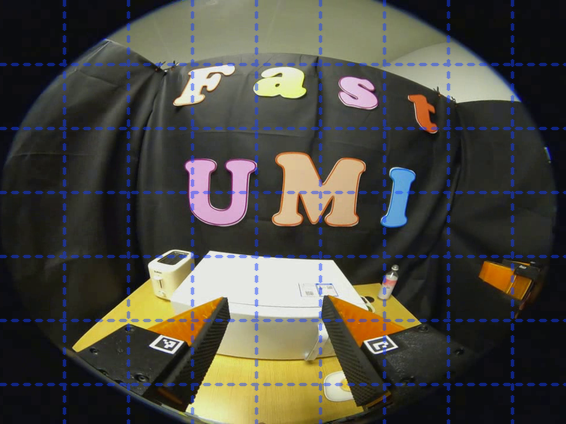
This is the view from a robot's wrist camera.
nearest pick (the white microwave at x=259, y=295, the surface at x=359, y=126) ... the white microwave at x=259, y=295
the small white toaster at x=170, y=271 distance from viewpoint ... 52 cm
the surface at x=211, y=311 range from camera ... 11 cm
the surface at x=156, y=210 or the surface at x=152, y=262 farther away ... the surface at x=156, y=210
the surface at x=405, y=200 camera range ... 67 cm
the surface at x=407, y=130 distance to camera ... 65 cm
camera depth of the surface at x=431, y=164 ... 66 cm
